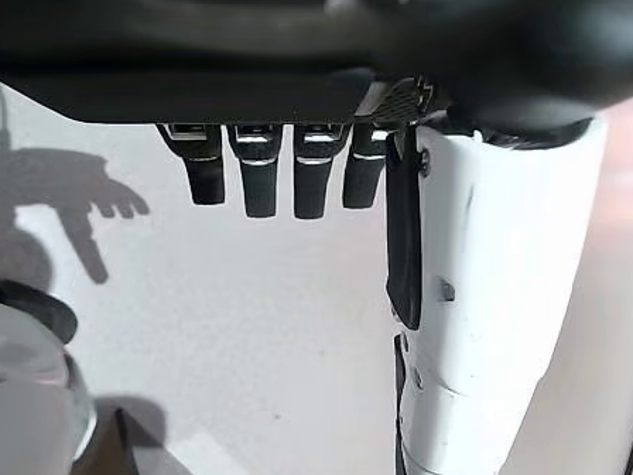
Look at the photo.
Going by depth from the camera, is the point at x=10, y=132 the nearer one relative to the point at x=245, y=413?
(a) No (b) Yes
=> b
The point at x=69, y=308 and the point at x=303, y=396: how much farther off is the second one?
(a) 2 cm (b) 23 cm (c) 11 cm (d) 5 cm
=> b
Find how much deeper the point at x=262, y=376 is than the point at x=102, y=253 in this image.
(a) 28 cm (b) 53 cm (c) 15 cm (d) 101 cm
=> c
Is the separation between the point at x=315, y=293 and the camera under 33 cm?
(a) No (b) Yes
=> a
